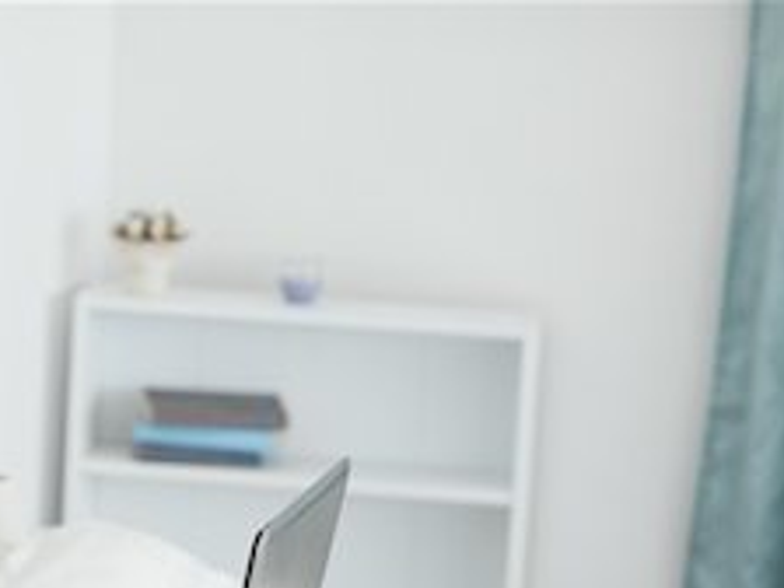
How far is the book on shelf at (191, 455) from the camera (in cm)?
443.8
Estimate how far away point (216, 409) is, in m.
4.45
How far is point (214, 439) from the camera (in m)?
4.43
